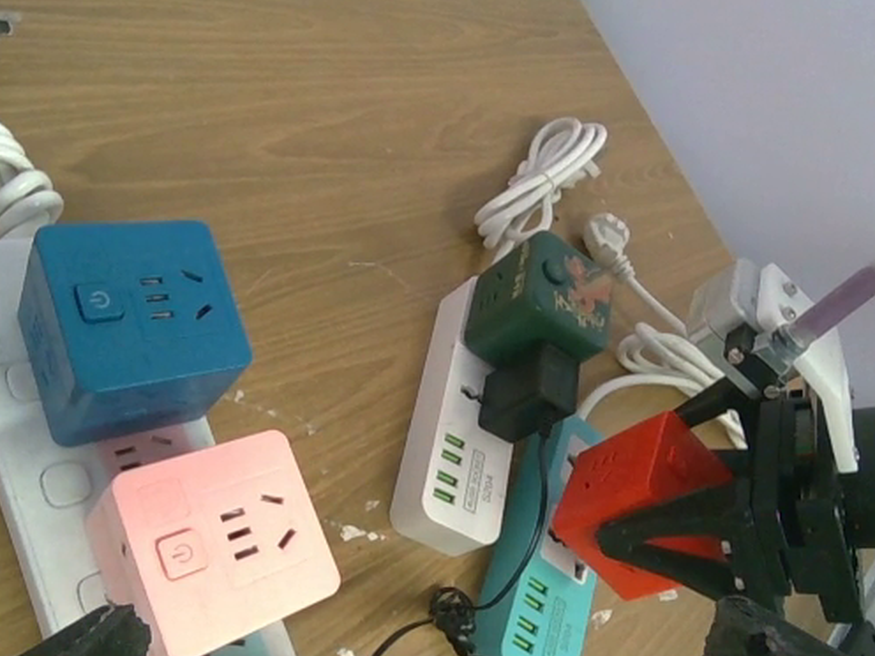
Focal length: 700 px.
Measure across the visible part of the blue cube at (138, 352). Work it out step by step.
Physical span ≈ 7.5 cm
Opposite edges: (107, 224), (157, 426)
Span in pixels = √((157 − 107)² + (426 − 224)²) = 208 px
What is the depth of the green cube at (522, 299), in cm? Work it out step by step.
Physical span ≈ 7.2 cm
Opposite edges: (473, 299), (607, 299)
Span in pixels = 607 − 473 = 134 px
Distance = focal length × physical span ÷ span in pixels = 700 × 7.2 ÷ 134 = 37.6 cm
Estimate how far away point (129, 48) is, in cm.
37.2
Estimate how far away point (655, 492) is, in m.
0.296
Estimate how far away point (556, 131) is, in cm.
54.7
